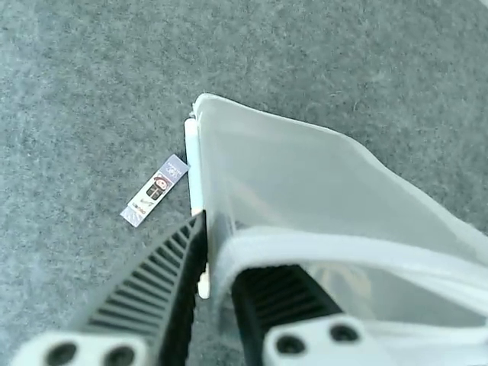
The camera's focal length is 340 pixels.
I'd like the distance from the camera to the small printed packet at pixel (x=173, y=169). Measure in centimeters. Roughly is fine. 26 cm
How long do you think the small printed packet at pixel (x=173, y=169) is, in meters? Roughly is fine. 0.06 m
